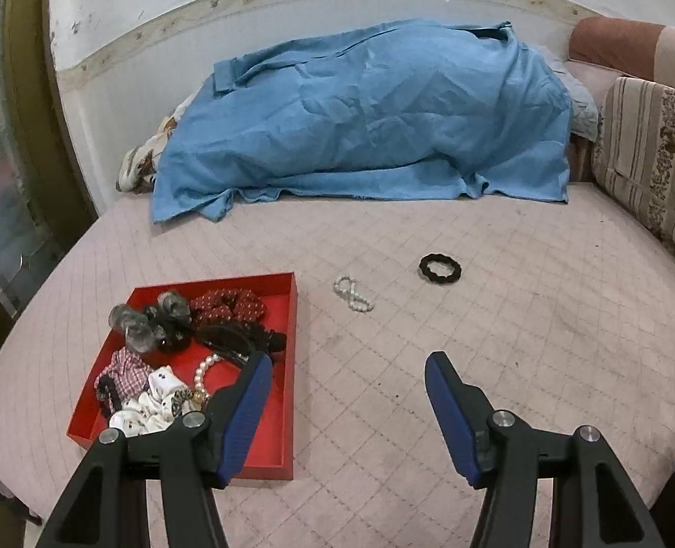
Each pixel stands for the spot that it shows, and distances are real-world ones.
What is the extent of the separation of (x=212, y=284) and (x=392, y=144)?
0.430 meters

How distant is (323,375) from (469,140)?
534 mm

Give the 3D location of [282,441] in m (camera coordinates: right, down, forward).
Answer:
(-0.041, 0.123, 0.201)

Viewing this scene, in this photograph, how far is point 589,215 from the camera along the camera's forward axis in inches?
18.83

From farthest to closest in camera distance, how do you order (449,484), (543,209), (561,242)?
(543,209)
(561,242)
(449,484)

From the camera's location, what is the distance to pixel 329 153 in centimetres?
58.8

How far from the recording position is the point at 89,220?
0.937m

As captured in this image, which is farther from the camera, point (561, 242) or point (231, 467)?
point (561, 242)

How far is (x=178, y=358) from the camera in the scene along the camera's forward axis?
1.013 feet

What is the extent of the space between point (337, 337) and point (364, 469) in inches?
5.85

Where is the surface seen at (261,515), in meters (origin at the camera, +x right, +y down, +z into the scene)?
(-0.061, 0.186, 0.181)

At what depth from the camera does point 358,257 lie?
437mm

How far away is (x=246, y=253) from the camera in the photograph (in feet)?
1.549

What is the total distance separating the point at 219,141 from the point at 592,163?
0.927 metres

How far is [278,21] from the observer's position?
0.672 metres

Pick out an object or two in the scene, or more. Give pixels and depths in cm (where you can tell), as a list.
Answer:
- red tray (288, 327)
- bed (528, 342): 29.0 cm
- pearl bracelet (352, 294)

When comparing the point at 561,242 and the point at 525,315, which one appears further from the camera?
the point at 561,242

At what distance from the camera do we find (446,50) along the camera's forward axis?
51.8cm
